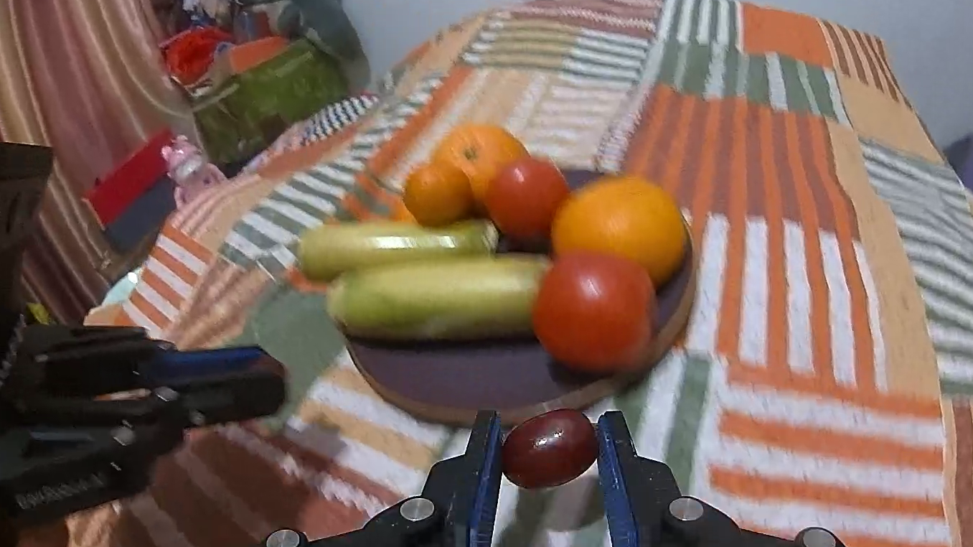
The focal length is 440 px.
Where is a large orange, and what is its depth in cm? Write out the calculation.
Location: (628, 217)
Edge pixels: (562, 204), (685, 244)
Apparent size = √((685 - 562)² + (244 - 204)²) = 129 px
Real size ≈ 6.2 cm
Distance from the camera = focal length × real size / apparent size = 440 × 6.2 / 129 = 21.1 cm
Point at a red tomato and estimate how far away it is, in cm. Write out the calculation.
Location: (592, 317)
Edge pixels: (533, 306), (654, 318)
Apparent size = √((654 - 533)² + (318 - 306)²) = 122 px
Real size ≈ 4.5 cm
Distance from the camera = focal length × real size / apparent size = 440 × 4.5 / 122 = 16.2 cm
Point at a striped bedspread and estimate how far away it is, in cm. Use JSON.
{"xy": [854, 379], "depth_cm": 16.5}
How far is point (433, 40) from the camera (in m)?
0.530
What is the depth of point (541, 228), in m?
0.226
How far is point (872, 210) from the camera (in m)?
0.239
